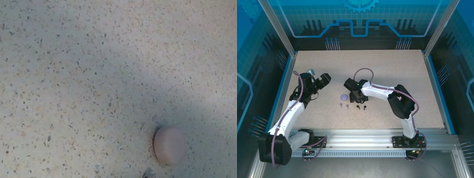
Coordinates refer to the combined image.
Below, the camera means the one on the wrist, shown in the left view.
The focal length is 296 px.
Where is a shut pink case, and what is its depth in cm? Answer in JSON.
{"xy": [170, 144], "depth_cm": 36.0}
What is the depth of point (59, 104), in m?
0.295
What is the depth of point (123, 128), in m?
0.343
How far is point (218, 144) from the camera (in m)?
0.462
